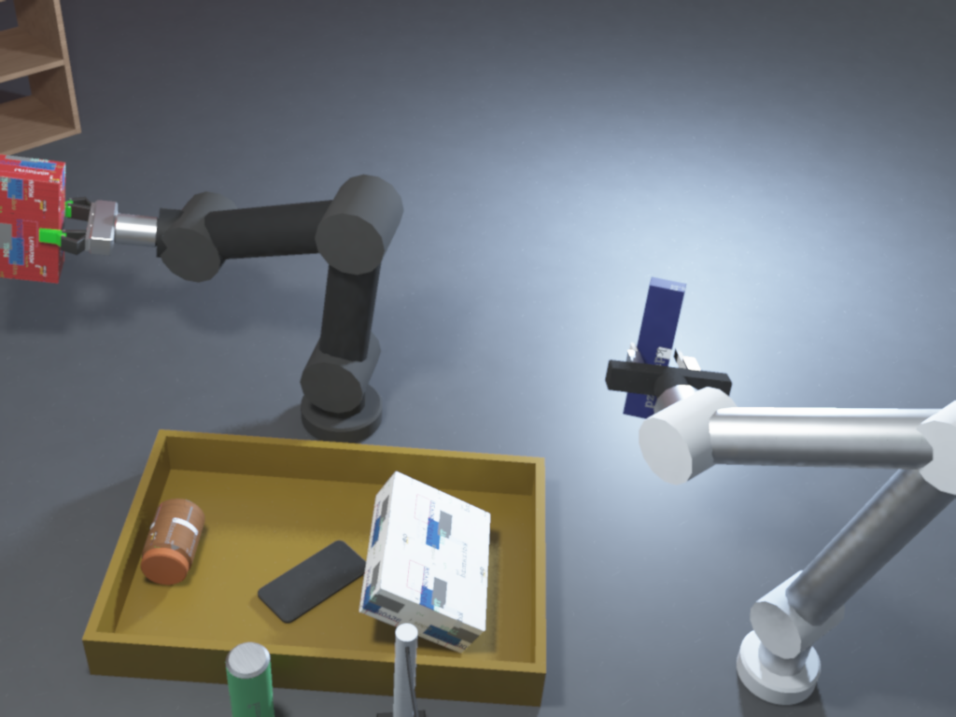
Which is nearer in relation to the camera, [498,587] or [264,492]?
[498,587]

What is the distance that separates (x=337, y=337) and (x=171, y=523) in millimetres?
375

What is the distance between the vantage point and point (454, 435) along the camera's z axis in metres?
1.97

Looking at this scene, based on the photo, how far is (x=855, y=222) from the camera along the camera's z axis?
2.58 meters

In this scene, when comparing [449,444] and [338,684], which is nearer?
[338,684]

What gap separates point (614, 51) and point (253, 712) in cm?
222.1

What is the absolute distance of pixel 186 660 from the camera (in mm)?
1537

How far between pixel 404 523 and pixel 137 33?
1957 millimetres

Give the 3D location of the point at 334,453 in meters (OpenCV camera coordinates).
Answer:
(-0.222, 0.147, 1.826)

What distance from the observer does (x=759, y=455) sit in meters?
1.30

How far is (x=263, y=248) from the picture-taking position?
5.924ft

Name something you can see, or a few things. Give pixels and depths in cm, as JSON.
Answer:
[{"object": "box", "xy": [428, 563], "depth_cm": 162.1}]

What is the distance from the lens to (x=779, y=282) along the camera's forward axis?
7.802ft

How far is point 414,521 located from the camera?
1.66m

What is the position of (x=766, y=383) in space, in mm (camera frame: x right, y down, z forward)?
(521, 45, 2128)

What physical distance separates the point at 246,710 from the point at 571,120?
5.888 feet

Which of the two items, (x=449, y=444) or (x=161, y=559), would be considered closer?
(x=161, y=559)

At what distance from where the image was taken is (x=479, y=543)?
1704 millimetres
